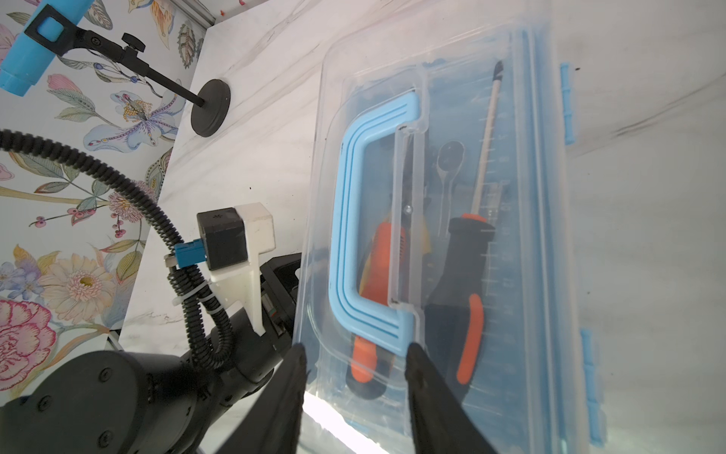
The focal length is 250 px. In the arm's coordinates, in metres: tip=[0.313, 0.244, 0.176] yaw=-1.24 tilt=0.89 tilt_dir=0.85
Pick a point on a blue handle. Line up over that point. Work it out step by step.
Blue handle: pixel (384, 325)
Spot straight below the gripper: (391, 341)
Error right in the picture ≈ -0.003 m
Error up in the picture ≈ 0.006 m
Picture right, in the arm's axes = (cos(yaw), sin(yaw)) = (cos(-1.24), sin(-1.24)) = (0.325, -0.946)
Picture up, in the arm's axes = (-sin(yaw), cos(yaw)) = (0.946, 0.325)
Move = error right * picture right + error up * picture up = -0.003 * (0.325, -0.946) + 0.006 * (0.946, 0.325) = (0.005, 0.005) m
Goal = tip + move = (0.313, 0.244) + (0.005, 0.005) = (0.318, 0.249) m
Distance to move = sqrt(0.005^2 + 0.005^2) = 0.007 m
Lined up to begin with (within 0.02 m)? 0.007 < 0.02, so yes
